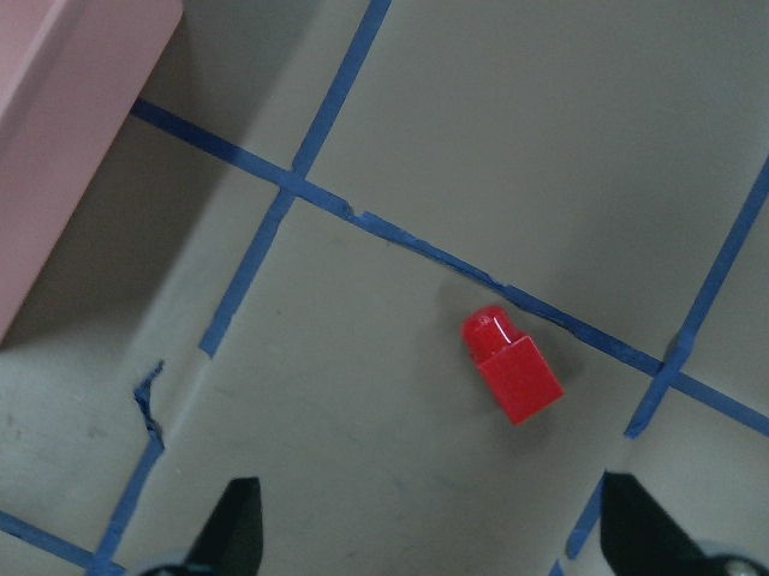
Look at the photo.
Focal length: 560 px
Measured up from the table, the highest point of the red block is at 1.3 in.
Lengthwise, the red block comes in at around 2.3 in.
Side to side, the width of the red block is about 1.2 in.
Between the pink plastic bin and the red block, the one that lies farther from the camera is the red block.
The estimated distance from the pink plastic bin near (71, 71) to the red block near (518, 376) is 9.4 in.
